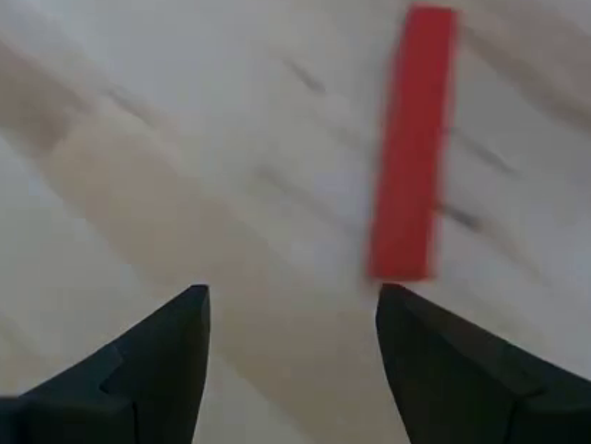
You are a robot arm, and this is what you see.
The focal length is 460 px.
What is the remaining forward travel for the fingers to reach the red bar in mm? 45 mm
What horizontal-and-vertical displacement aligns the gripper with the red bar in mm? 39 mm right, then 50 mm up
